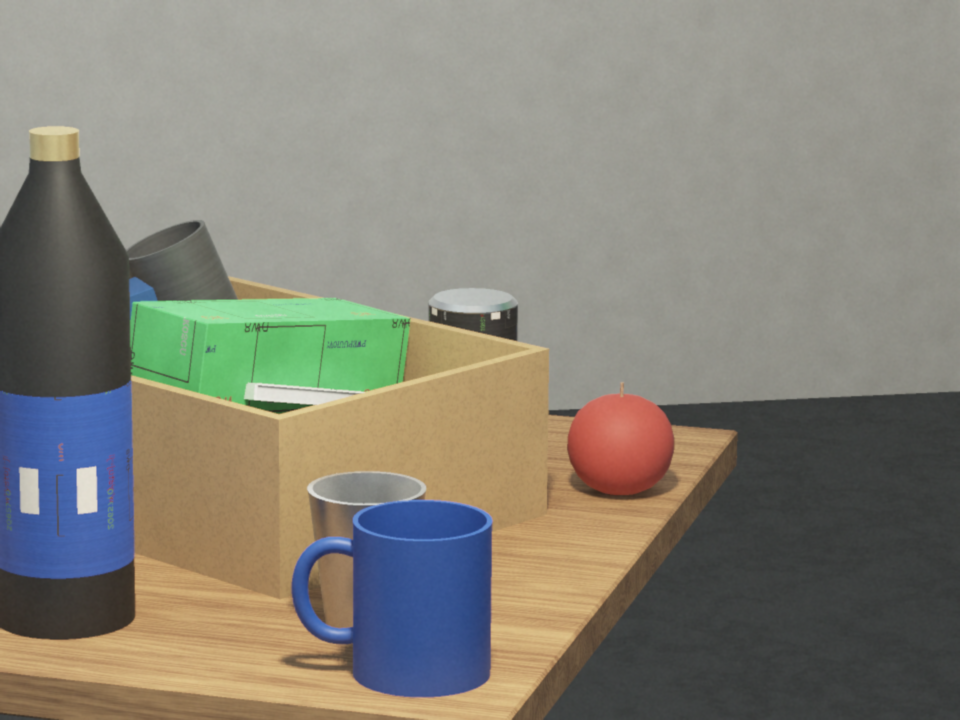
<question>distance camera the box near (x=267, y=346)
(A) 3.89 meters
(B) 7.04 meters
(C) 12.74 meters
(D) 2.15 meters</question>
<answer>(D) 2.15 meters</answer>
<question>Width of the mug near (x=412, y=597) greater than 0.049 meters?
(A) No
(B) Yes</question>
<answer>(B) Yes</answer>
